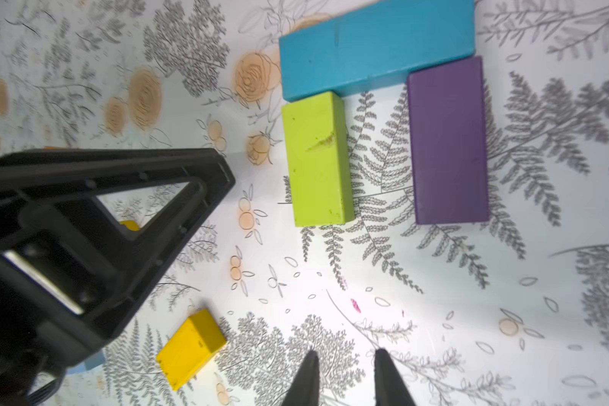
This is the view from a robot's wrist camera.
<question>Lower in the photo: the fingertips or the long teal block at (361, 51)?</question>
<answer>the fingertips</answer>
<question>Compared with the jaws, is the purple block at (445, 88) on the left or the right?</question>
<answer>right</answer>
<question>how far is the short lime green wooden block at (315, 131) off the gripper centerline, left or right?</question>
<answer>left 1.4 centimeters</answer>
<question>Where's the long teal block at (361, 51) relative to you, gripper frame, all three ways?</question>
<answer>right 0.7 centimeters; up 9.8 centimeters; forward 6.6 centimeters</answer>
